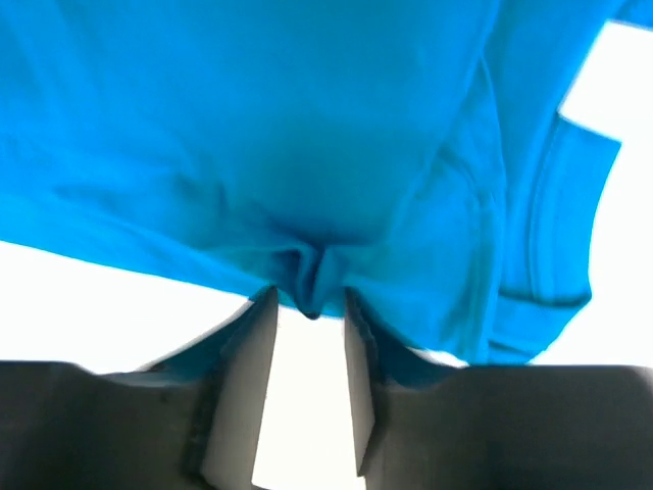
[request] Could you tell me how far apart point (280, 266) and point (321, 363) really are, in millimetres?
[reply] 71 mm
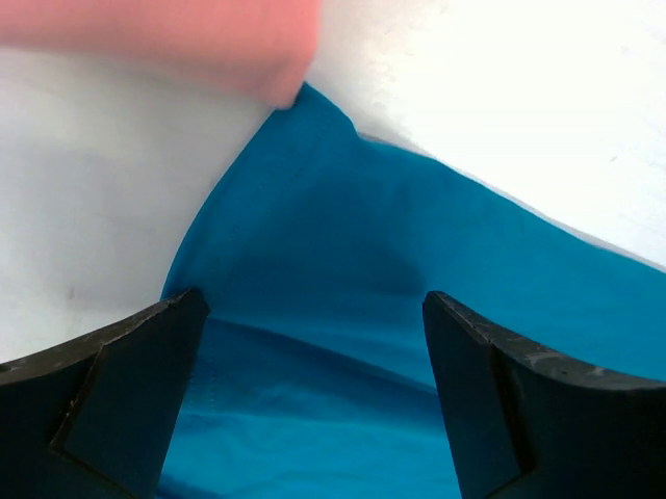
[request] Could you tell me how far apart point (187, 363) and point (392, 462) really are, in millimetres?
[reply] 116 mm
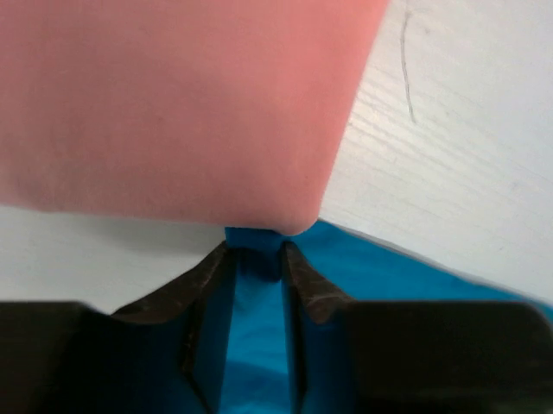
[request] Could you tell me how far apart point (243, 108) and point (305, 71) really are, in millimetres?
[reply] 19 mm
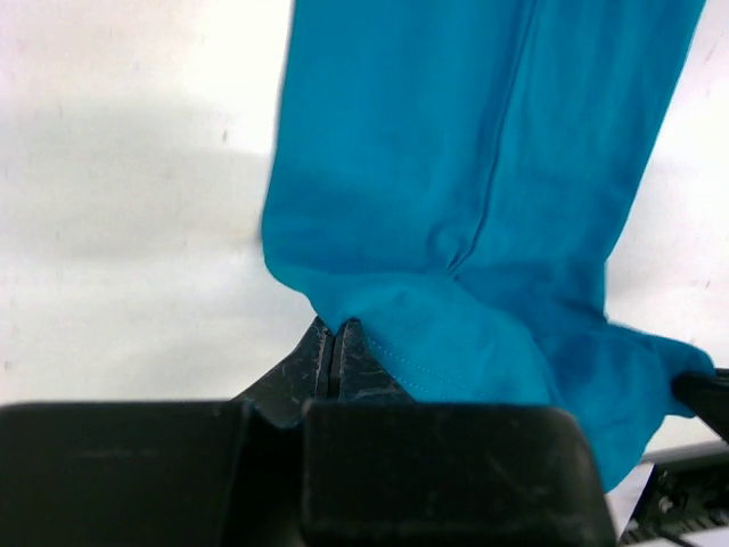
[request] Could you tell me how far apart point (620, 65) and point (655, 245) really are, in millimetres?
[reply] 123 mm
